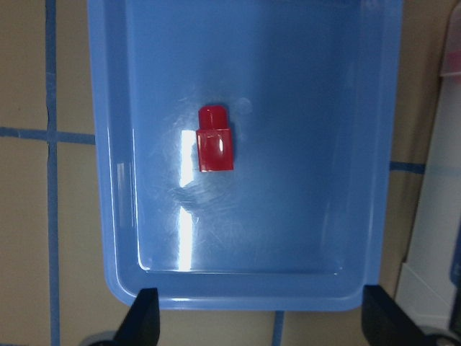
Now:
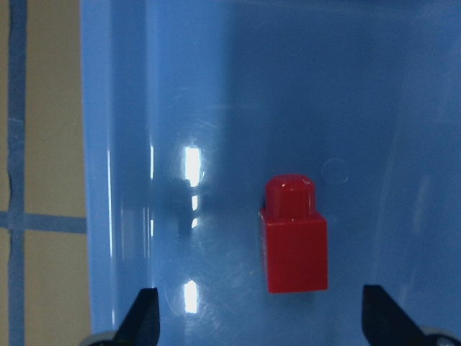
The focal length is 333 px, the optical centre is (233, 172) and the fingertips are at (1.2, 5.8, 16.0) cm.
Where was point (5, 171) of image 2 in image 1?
[44, 105]
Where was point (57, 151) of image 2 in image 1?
[75, 93]
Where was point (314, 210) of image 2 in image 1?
[226, 124]
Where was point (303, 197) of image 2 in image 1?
[219, 116]
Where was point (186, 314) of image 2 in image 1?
[155, 186]
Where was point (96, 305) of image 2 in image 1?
[102, 180]
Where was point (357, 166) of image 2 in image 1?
[256, 103]
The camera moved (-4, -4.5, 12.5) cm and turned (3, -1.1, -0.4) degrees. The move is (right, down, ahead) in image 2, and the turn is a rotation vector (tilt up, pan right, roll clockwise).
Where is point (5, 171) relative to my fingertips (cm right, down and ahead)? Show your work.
Same point in image 1: (44, 105)
Lens distortion: small
Corrected for the turn = (44, 105) rotated by (-3, 1.1, 0.4) degrees = (54, 122)
Disparity in x = 54 - 5 = 49 px
Pixels from centre = 54 - 233 = -179 px
Depth = (focal length * move right - pixels from centre * move ahead) / disparity = (333 * (-4) - (-179) * 12.5) / 49 = (-1332 - (-2237.5)) / 49 = 905.5 / 49 = 18.5 cm
Right of the camera = (x - centre x) * depth / focal length = (5 - 233) * 18.5 / 333 = -12.7 cm
Down from the camera = (y - centre y) * depth / focal length = (171 - 172) * 18.5 / 333 = -0.1 cm
Offset = (right, down, depth) - fingertips = (-12.7, -0.1, 18.5) - (1.2, 5.8, 16.0) = (-13.9, -5.9, 2.5) cm
Is that point where the fingertips would close? no
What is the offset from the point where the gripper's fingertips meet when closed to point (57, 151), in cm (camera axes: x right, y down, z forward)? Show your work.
Same point in image 1: (75, 93)
Lens distortion: small
Corrected for the turn = (75, 93) rotated by (-3, 1.1, 0.4) degrees = (85, 111)
Disparity in y = 111 - 151 = -40 px
Pixels from centre = 111 - 172 = -61 px
Depth = (focal length * move down - pixels from centre * move ahead) / disparity = (333 * (-4.5) - (-61) * 12.5) / (-40) = (-1498.5 - (-762.5)) / (-40) = -736 / (-40) = 18.4 cm
Right of the camera = (x - centre x) * depth / focal length = (57 - 233) * 18.4 / 333 = -9.7 cm
Down from the camera = (y - centre y) * depth / focal length = (151 - 172) * 18.4 / 333 = -1.2 cm
Offset = (right, down, depth) - fingertips = (-9.7, -1.2, 18.4) - (1.2, 5.8, 16.0) = (-10.9, -7.0, 2.4) cm
Is that point where the fingertips would close? no
